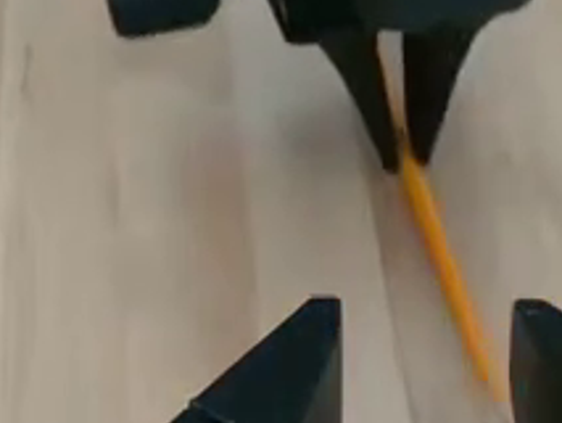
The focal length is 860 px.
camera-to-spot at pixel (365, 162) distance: 13 inches
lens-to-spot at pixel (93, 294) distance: 12 inches
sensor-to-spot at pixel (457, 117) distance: 14 inches
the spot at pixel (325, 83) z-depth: 14 inches
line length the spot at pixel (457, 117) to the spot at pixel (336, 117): 2 inches
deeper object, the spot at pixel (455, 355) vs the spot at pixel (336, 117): the spot at pixel (336, 117)
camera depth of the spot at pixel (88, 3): 15 inches
